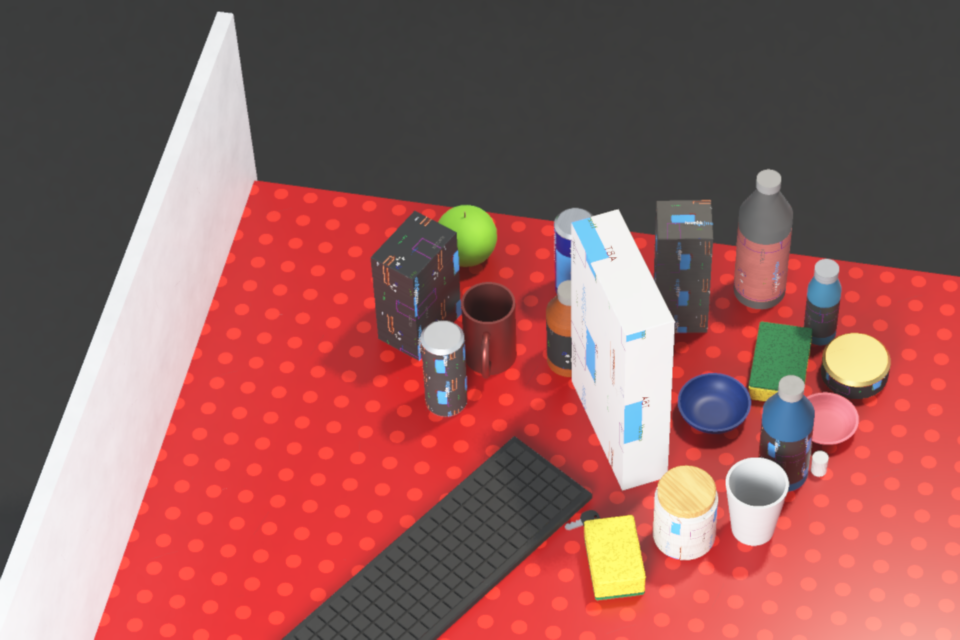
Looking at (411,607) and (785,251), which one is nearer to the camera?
(411,607)

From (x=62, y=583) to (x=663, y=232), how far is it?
848 millimetres

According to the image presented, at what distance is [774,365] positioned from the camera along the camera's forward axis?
127.43 inches

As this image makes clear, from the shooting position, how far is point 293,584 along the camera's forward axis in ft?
10.141

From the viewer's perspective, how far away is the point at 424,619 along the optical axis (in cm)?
303.5

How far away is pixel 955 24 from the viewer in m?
4.597

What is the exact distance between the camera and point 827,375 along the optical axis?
323.1 cm

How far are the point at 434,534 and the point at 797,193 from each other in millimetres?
1459

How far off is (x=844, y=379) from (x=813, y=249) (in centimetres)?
108.6

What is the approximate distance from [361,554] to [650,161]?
1.476 metres

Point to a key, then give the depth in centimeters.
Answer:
[583,518], 313.4 centimeters

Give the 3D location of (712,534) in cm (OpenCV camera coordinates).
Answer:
(27.7, 25.5, 307.9)

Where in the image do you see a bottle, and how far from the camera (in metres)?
[788,430], 3.058 metres

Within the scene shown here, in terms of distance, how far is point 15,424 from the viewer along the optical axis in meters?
4.103

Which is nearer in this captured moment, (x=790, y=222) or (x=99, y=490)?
(x=99, y=490)

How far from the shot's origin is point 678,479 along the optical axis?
304.7cm

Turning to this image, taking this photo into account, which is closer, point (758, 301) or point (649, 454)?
point (649, 454)

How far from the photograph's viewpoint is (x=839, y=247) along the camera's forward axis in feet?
14.045

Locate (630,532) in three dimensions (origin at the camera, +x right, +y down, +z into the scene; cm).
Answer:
(17.9, 25.3, 307.8)
